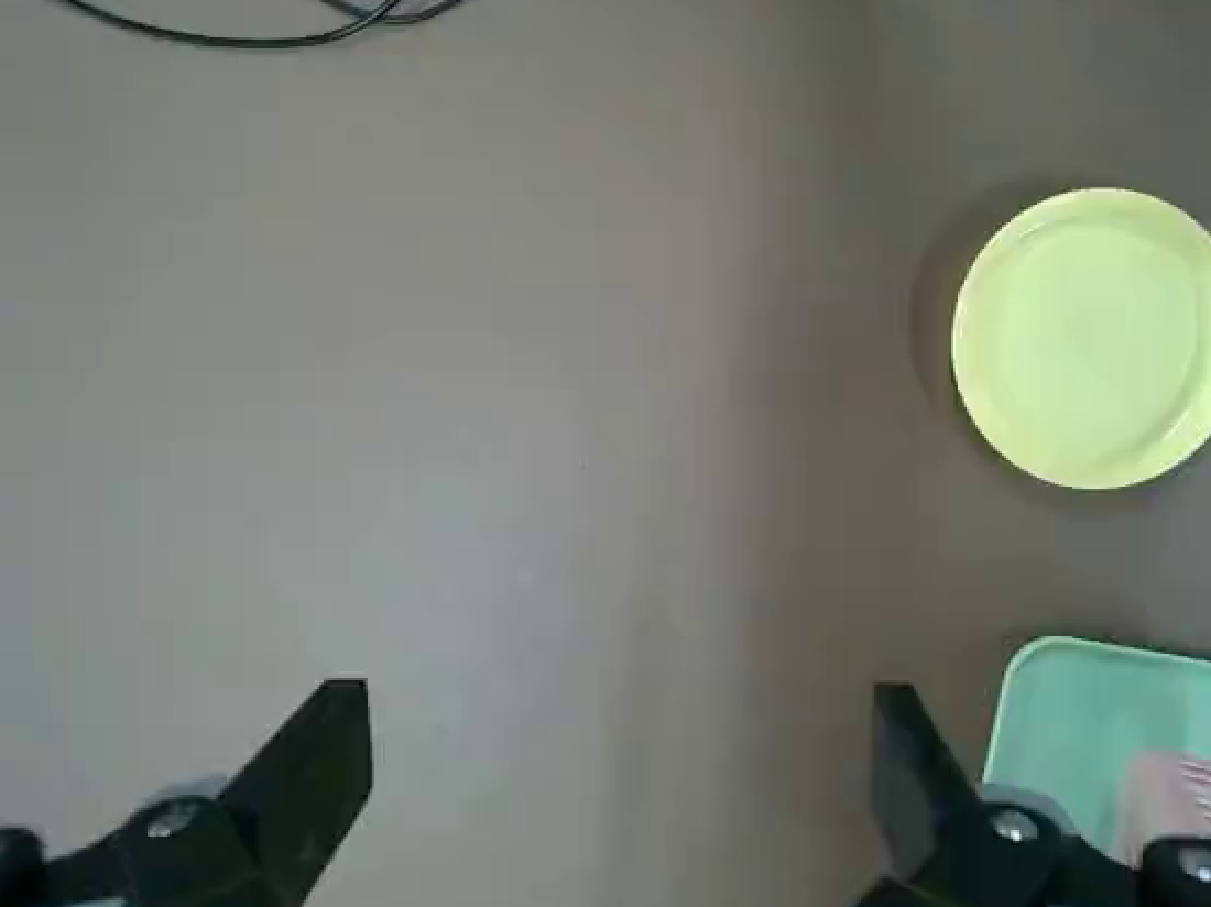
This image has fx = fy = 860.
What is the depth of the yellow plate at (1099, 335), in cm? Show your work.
Real size ~ 18.4 cm
Edges: (1099, 190), (1099, 487)
Size in the image = 487 - 190 = 297 px
Depth = focal length * real size / size in the image = 860 * 18.4 / 297 = 53.3 cm
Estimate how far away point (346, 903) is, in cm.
55.0
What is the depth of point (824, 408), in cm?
54.3
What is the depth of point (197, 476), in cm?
53.9
